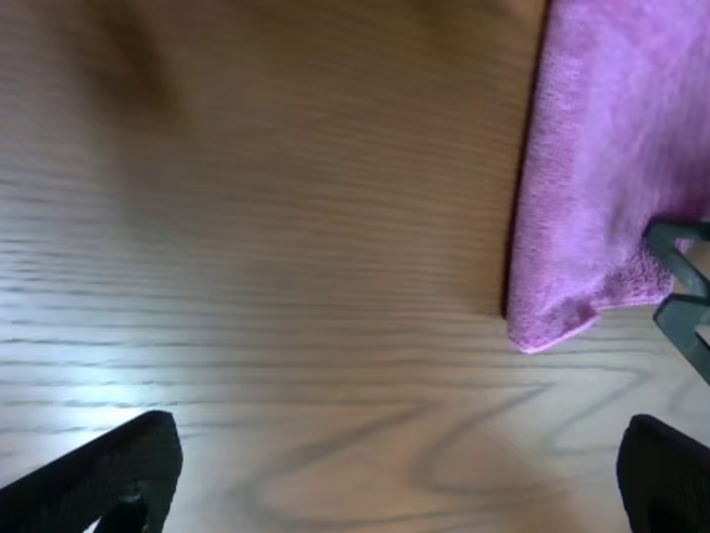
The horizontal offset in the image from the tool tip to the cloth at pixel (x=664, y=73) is 14 cm to the right.
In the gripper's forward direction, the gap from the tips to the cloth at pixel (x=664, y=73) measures 19 cm.
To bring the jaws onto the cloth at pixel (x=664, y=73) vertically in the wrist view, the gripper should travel 5 cm up.
